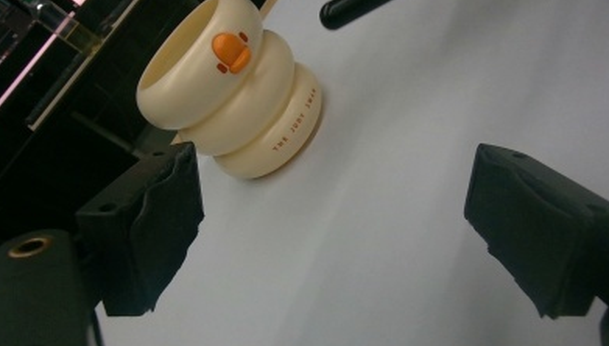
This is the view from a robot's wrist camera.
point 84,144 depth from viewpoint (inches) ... 54.9
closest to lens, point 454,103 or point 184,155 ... point 184,155
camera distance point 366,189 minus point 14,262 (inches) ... 5.1
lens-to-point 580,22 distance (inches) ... 6.3
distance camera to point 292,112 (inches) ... 9.0
